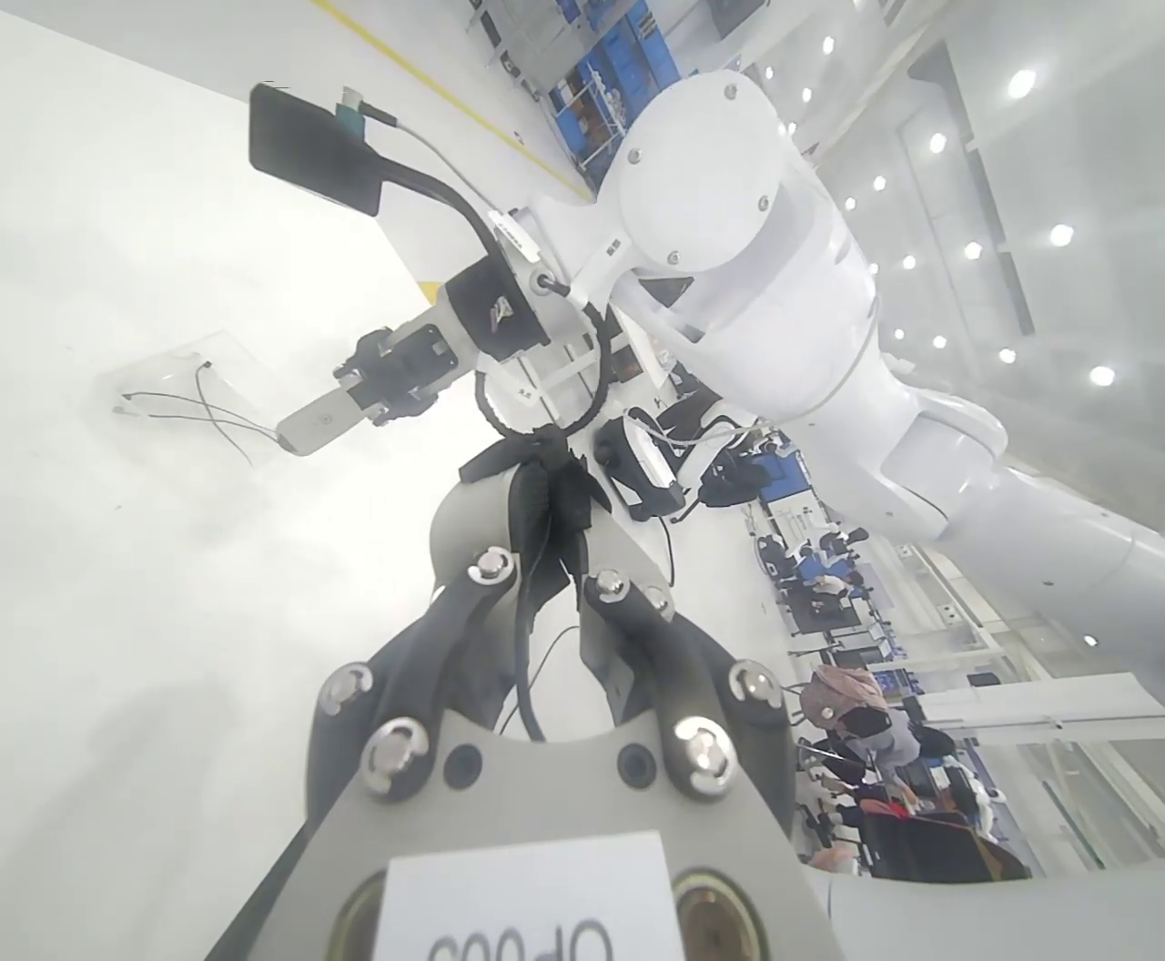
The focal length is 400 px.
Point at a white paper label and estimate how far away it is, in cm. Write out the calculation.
Pixel: (592, 899)
Opposite edges: (385, 896), (672, 896)
Apparent size = 672 - 385 = 287 px
Physical size ≈ 3.4 cm
Distance from the camera = focal length * physical size / apparent size = 400 * 3.4 / 287 = 4.7 cm
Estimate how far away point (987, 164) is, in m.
4.130
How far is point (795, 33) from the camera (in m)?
5.003
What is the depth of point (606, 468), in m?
2.591
